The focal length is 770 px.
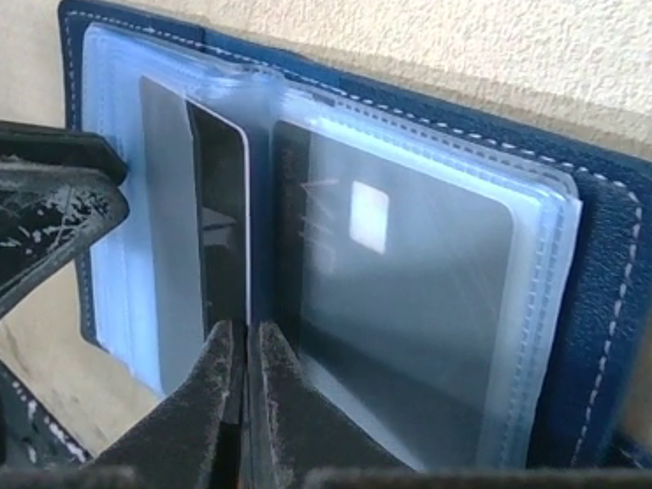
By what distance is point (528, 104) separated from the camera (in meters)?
0.115

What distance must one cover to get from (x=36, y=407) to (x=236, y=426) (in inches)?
10.18

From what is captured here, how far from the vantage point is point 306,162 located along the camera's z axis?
0.142 m

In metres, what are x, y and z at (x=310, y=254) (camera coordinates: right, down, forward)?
(-0.003, 0.002, 0.148)

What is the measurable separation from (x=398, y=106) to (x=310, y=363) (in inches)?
2.26

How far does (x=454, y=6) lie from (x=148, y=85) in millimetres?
78

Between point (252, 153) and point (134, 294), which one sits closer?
point (252, 153)

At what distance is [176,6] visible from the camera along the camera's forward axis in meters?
0.167

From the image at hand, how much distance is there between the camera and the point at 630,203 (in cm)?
10.3

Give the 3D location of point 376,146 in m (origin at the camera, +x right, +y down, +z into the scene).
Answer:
(0.008, -0.016, 0.128)

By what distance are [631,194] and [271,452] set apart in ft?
0.187

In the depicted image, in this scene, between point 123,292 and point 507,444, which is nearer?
point 507,444

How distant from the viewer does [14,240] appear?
0.526 ft

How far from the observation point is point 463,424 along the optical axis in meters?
0.130

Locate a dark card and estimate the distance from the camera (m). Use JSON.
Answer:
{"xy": [217, 199], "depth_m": 0.157}

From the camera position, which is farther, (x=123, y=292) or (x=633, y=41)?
(x=123, y=292)

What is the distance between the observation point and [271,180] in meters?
0.150

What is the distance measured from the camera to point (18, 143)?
172 millimetres
